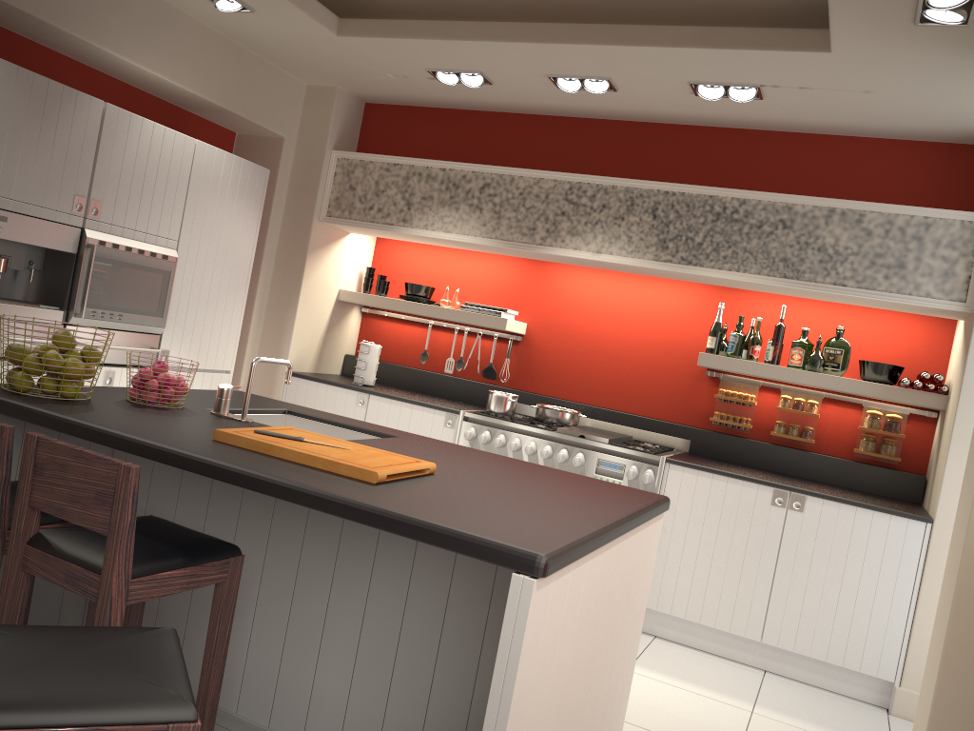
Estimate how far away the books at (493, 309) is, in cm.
593.8
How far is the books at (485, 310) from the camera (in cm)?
592.7
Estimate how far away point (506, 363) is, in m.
5.996
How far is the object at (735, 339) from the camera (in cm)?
516.7
